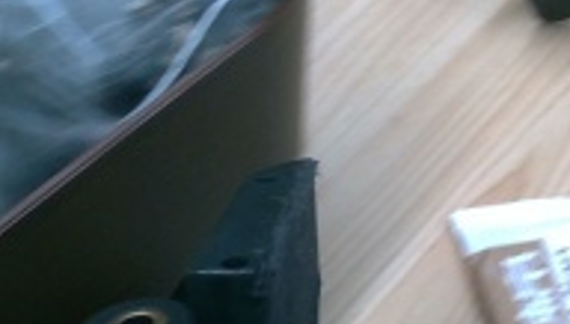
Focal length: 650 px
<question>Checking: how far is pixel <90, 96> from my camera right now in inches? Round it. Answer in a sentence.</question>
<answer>I'd say 5 inches.</answer>
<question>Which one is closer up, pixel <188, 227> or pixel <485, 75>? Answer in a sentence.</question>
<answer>Pixel <188, 227> is in front.</answer>
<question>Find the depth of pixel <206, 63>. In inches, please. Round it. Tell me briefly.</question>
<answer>Looks like 4 inches.</answer>
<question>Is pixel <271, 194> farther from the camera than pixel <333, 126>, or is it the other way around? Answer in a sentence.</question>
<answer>My answer is pixel <333, 126>.</answer>
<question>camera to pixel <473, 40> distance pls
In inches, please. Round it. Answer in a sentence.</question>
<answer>I'd estimate 8 inches.</answer>
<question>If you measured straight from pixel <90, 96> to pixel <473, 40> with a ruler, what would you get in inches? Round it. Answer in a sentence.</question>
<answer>My estimate is 5 inches.</answer>
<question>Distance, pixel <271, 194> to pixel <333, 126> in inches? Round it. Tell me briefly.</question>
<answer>About 4 inches.</answer>
